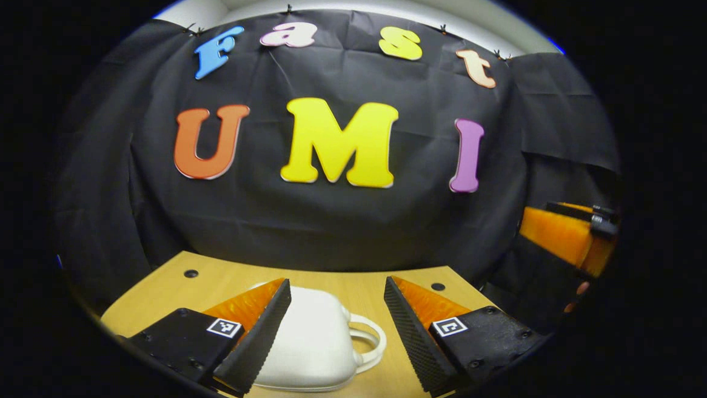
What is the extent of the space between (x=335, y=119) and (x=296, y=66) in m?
0.265

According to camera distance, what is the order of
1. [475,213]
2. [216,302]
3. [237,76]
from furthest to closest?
1. [475,213]
2. [237,76]
3. [216,302]

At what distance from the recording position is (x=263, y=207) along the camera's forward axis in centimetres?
53.5

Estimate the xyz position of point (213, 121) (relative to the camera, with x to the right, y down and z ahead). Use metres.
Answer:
(-0.456, -0.293, 0.455)

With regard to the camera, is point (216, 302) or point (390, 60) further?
point (390, 60)

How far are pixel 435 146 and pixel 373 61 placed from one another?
1.299ft

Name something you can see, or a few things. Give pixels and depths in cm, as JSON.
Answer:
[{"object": "wooden table", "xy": [210, 278], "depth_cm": 42.0}]

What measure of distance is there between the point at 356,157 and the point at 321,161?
0.102 metres

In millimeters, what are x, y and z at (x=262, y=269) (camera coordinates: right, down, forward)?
(-305, 275, 562)

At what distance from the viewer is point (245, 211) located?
52.9cm

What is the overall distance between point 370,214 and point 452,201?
302 millimetres

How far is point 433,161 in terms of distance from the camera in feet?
1.894

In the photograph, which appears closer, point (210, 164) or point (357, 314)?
point (357, 314)

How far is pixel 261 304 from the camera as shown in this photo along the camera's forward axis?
0.089m

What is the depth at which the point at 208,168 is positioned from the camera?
48.6 cm

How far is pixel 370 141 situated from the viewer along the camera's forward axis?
541 mm

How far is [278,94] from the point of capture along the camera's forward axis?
18.78 inches

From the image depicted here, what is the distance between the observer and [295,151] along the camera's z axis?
51.7cm
